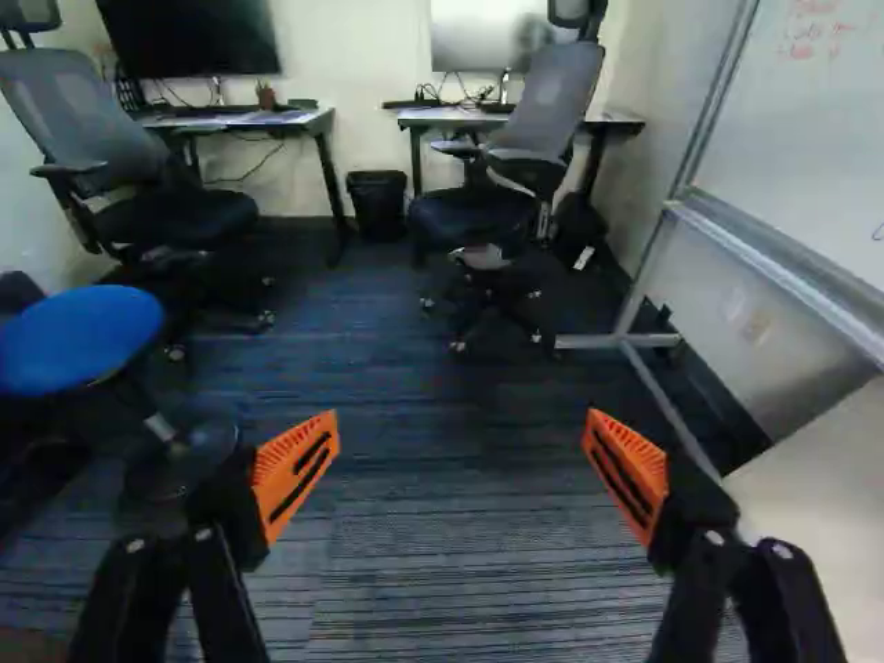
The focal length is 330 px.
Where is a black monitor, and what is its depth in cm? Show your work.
Position in the image: (163, 37)
Opposite edges: (111, 39), (274, 39)
Size in the image = 274 - 111 = 163 px
Real size ≈ 82.2 cm
Depth = focal length · real size / size in the image = 330 · 82.2 / 163 = 166.4 cm
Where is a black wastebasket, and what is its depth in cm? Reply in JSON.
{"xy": [376, 189], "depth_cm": 201.7}
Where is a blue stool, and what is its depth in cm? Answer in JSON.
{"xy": [75, 341], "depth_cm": 64.3}
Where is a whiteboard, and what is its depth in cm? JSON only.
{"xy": [793, 155], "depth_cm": 65.6}
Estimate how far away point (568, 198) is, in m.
2.190
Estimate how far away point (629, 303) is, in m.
1.252
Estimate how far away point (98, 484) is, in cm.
95.6
